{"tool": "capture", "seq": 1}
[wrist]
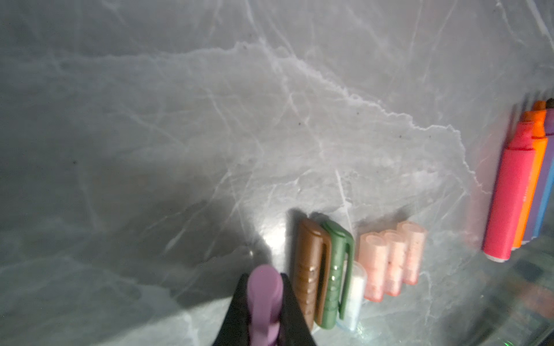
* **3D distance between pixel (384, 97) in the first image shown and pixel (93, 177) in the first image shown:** 13.3 cm
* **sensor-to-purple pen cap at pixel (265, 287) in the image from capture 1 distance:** 7.5 cm
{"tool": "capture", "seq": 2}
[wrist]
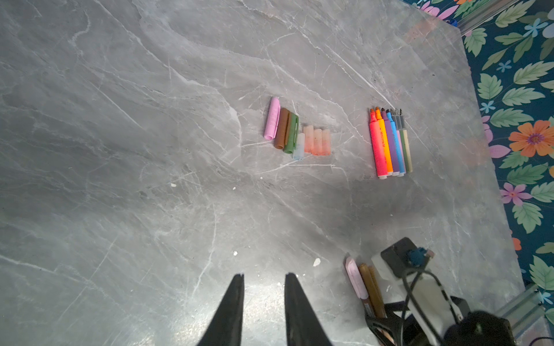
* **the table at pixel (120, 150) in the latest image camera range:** 20.7 cm
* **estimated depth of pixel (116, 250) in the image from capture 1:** 7.4 cm
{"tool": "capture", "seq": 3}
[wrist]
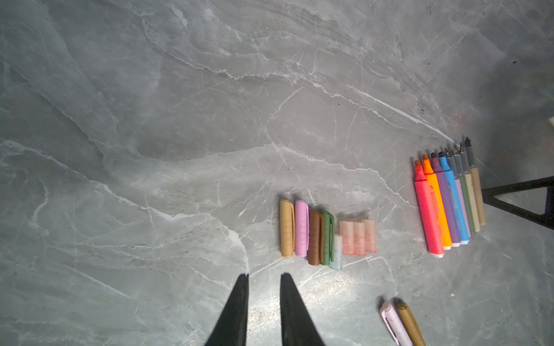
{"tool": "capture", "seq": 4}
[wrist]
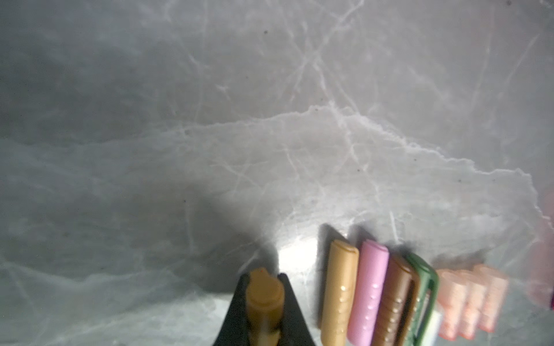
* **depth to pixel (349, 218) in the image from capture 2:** 31.2 cm
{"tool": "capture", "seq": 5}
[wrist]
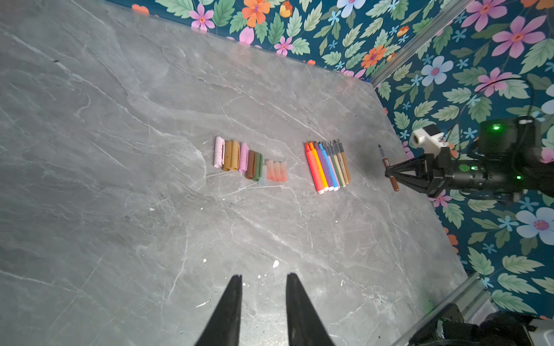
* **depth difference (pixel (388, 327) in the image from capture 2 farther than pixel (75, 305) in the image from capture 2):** 6.8 cm
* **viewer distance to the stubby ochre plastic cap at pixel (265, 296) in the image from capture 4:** 6.7 cm
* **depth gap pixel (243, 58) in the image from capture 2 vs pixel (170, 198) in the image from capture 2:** 6.4 cm
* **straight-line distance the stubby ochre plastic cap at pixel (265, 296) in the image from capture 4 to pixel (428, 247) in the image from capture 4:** 11.2 cm
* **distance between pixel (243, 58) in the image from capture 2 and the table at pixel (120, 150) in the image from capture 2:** 19.7 cm
